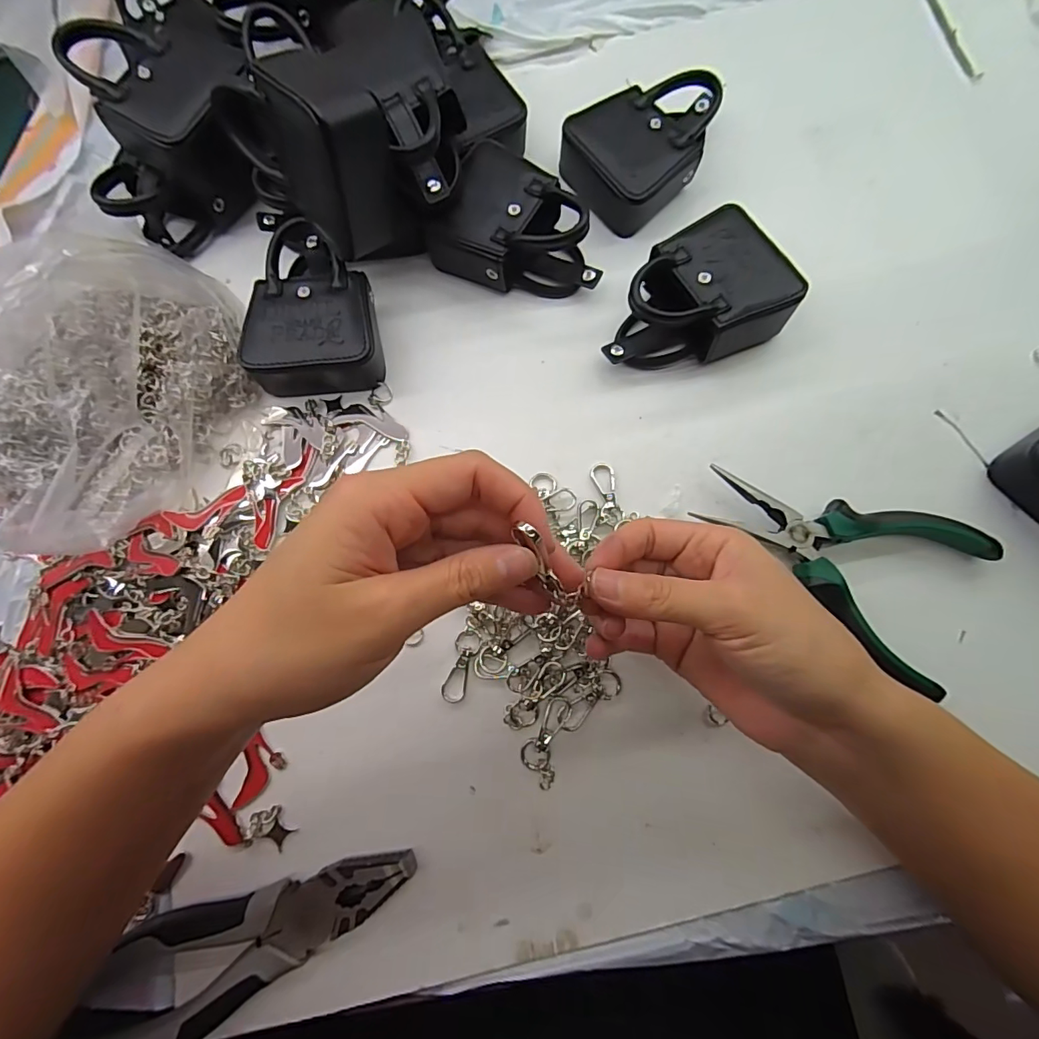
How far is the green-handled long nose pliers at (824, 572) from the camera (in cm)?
27.3
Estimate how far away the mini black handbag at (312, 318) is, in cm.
30.6
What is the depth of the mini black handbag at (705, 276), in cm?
29.8
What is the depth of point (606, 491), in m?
0.289
